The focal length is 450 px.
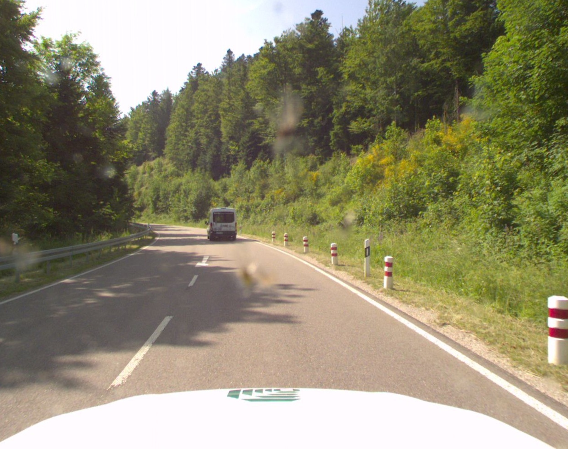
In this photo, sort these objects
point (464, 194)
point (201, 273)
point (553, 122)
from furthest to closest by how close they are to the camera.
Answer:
point (464, 194)
point (553, 122)
point (201, 273)

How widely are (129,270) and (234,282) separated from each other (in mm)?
5135

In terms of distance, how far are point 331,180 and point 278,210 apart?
25.1ft

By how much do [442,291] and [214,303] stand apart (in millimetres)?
5485

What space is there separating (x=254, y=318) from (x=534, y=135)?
602 inches

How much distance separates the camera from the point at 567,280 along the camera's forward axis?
336 inches

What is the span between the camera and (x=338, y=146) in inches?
2743

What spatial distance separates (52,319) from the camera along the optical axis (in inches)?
277

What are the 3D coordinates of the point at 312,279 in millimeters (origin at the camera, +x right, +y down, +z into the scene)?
(683, 1381, 11513)

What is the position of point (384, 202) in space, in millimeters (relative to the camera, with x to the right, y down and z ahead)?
(5503, -1236, 25279)

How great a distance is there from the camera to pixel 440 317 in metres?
7.05

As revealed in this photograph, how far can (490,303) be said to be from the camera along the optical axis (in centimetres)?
892

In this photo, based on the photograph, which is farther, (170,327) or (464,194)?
(464,194)

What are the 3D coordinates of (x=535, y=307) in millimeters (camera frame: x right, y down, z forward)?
(4059, 1322, 7562)

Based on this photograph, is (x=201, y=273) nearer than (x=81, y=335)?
No

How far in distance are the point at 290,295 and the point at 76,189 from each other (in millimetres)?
29601

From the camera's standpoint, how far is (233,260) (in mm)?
17434

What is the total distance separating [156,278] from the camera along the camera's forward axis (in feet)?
40.1

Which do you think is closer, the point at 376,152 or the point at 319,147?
the point at 376,152

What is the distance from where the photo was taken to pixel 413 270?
1324cm

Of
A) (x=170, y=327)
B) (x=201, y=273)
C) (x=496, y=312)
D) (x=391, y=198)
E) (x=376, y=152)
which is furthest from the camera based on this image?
(x=376, y=152)

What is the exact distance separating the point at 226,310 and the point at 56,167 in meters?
31.4

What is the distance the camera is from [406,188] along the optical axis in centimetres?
2254
